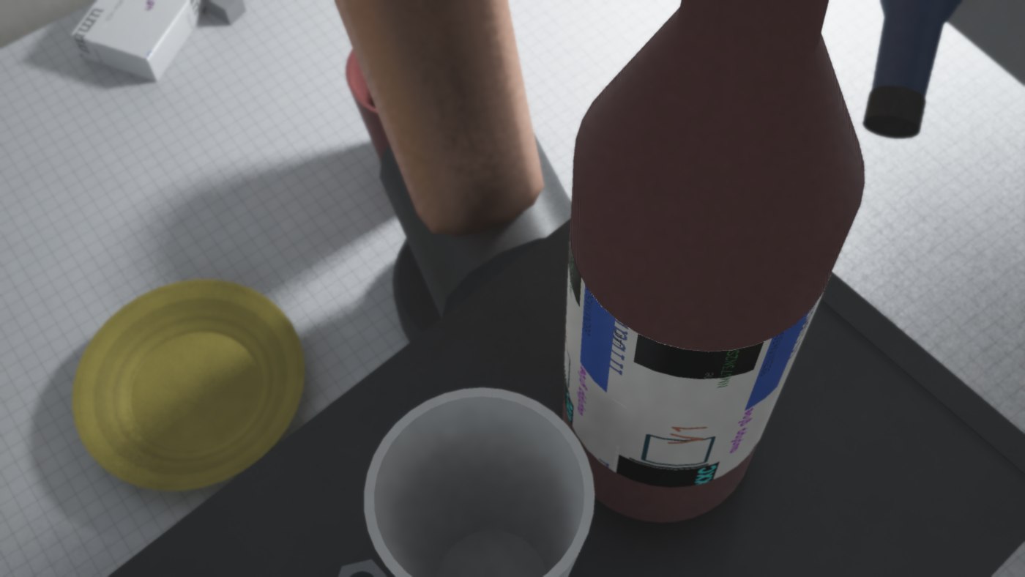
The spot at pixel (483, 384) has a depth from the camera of 19.0 inches.
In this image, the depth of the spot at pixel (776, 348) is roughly 13.2 inches.
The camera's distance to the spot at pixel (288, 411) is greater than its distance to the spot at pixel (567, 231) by 10.9 inches.
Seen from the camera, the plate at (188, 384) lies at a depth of 32.4 inches.
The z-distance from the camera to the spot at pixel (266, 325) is 32.7 inches.
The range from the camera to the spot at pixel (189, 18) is 38.3 inches.
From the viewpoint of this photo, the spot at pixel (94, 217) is 35.3 inches away.
